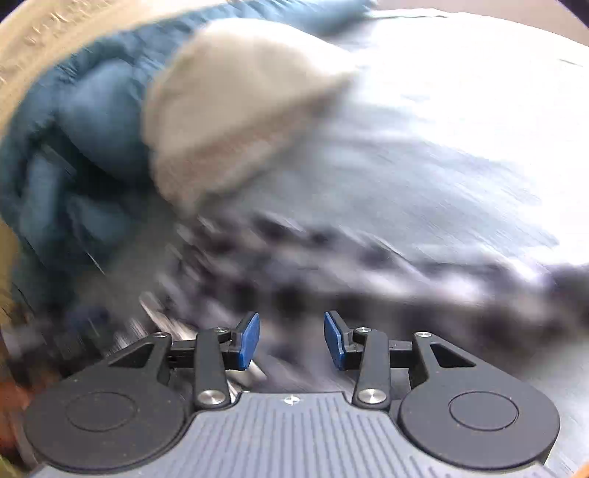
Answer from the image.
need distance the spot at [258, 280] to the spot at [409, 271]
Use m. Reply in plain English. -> About 0.166 m, straight-line.
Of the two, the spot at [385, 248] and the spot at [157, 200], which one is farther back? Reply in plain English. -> The spot at [157, 200] is the farther one.
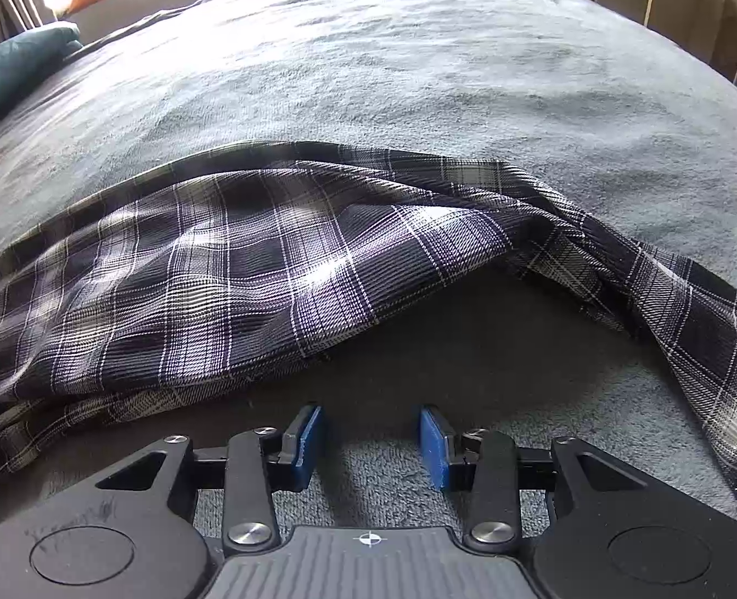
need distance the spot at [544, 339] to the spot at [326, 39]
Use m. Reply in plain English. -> About 0.420 m, straight-line.
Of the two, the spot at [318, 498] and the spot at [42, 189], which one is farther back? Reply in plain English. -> The spot at [42, 189] is the farther one.
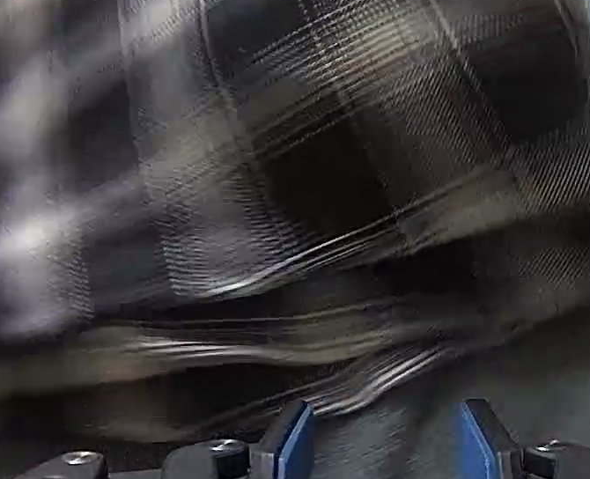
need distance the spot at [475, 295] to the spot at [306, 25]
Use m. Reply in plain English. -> About 0.098 m, straight-line.
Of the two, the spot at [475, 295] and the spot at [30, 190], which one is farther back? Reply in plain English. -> The spot at [30, 190] is the farther one.
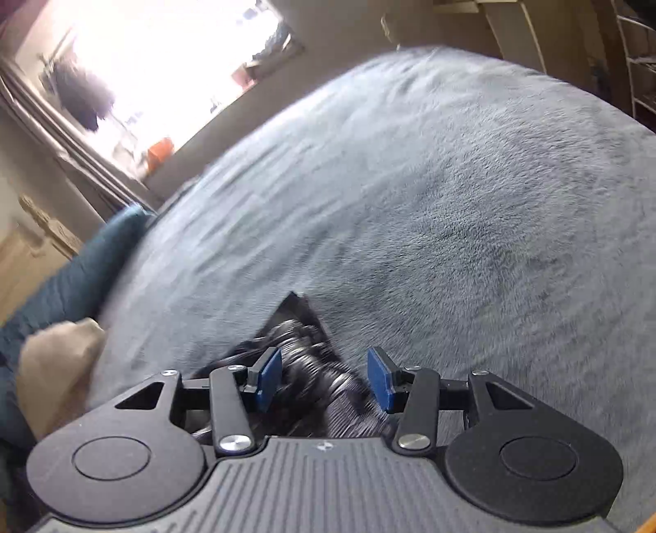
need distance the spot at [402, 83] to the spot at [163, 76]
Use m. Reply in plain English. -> About 2.324 m, straight-line.
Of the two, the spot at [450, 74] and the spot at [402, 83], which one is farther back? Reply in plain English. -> The spot at [402, 83] is the farther one.
